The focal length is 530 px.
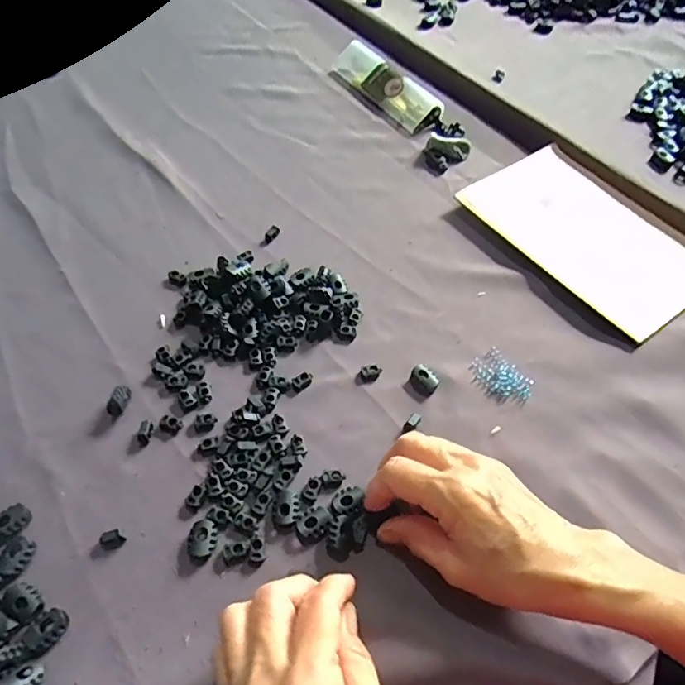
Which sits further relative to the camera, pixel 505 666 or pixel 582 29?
pixel 582 29

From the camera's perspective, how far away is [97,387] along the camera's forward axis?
1.245 feet

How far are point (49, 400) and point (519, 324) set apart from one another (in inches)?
14.29

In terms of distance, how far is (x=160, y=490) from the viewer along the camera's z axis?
1.115ft

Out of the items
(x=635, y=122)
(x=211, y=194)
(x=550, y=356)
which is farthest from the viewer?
(x=635, y=122)

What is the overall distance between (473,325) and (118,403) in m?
0.274

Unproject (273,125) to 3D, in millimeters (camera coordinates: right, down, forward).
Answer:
(-75, -235, 570)

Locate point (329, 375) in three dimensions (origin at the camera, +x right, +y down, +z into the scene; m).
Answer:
(-0.010, 0.024, 0.394)

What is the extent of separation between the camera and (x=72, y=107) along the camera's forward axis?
57.5 cm

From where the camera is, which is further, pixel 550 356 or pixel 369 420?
pixel 550 356

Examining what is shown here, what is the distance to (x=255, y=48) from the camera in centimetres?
66.9

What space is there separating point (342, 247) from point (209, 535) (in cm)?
26.4

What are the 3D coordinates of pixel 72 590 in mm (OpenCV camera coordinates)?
(-155, 142, 302)

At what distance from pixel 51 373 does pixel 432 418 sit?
0.279m

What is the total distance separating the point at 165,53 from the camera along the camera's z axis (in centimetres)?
64.0

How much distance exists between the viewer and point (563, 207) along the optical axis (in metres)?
0.592

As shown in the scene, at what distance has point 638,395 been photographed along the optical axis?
0.387 m

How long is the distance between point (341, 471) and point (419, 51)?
0.546 metres

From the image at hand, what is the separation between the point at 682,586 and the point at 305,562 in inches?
7.92

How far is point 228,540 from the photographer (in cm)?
31.9

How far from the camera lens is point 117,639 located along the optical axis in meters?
0.289

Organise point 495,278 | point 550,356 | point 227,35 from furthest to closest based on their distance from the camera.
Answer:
1. point 227,35
2. point 495,278
3. point 550,356
